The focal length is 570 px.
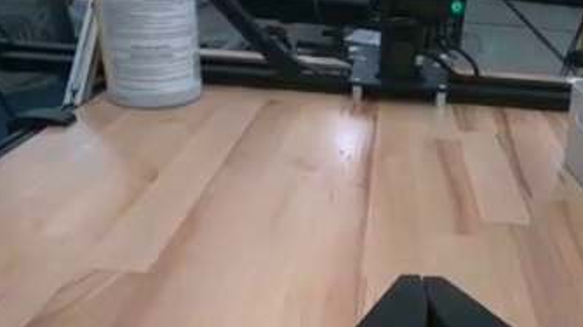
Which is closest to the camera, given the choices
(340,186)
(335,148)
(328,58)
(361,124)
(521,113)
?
(340,186)

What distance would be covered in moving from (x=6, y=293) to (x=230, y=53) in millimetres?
508

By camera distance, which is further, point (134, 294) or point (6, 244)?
point (6, 244)

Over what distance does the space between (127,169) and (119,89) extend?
17.8 centimetres

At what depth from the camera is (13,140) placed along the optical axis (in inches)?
23.13

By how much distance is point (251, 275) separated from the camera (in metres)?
0.375

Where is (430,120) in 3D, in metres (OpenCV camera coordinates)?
(0.164, -0.050, 0.651)

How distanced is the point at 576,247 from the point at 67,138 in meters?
0.483

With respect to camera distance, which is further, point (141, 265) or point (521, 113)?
point (521, 113)

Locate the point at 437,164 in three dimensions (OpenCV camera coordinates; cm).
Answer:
(14.4, 0.1, 54.1)

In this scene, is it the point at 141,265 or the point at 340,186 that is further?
the point at 340,186

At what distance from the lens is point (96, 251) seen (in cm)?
40.5

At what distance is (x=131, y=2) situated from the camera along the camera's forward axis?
2.049 feet

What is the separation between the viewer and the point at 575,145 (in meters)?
0.510

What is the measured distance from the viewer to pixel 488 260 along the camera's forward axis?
387 mm

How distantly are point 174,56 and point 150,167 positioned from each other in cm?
17.8

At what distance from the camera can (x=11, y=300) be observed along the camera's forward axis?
1.176 feet

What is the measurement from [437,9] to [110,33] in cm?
36.9

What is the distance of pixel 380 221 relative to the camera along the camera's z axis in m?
0.438

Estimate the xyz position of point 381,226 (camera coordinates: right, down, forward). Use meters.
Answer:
(0.071, 0.049, 0.430)

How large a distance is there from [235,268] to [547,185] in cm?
30.1

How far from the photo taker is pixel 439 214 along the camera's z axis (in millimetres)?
446

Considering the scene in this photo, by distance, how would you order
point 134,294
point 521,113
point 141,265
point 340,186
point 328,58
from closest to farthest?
1. point 134,294
2. point 141,265
3. point 340,186
4. point 521,113
5. point 328,58
